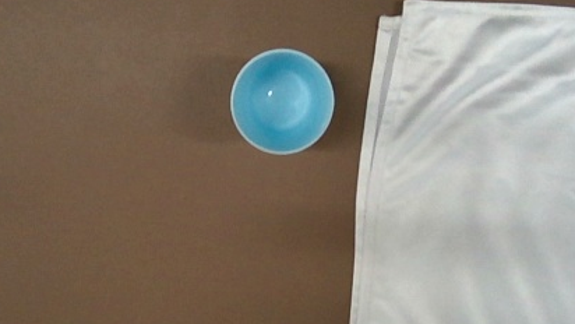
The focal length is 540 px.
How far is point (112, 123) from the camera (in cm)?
49.3
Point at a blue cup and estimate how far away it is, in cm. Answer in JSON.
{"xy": [284, 95], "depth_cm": 47.7}
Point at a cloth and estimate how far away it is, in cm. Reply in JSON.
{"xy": [522, 274], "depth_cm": 49.5}
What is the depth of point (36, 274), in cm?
52.2
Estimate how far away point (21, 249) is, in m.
0.518
